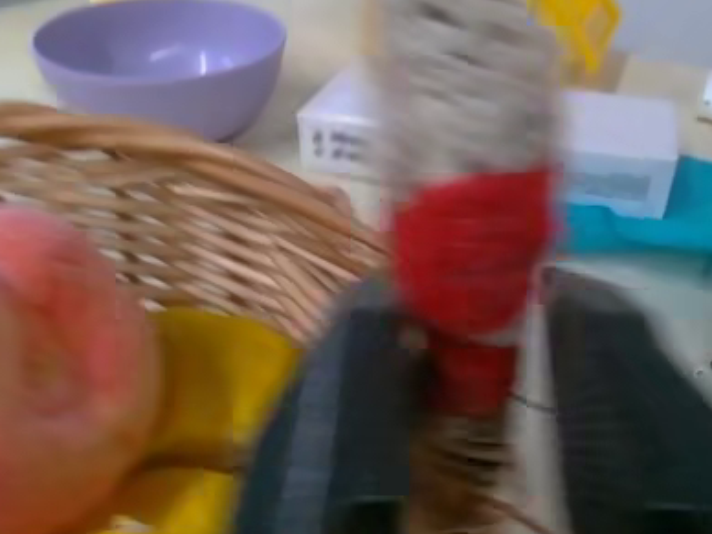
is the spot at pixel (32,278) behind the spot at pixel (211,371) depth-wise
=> Nope.
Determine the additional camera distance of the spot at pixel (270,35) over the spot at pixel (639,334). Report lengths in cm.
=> 34.2
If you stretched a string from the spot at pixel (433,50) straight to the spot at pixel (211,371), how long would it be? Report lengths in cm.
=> 13.2
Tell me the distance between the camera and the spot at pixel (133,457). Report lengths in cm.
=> 15.8
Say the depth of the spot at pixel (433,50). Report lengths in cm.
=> 7.3
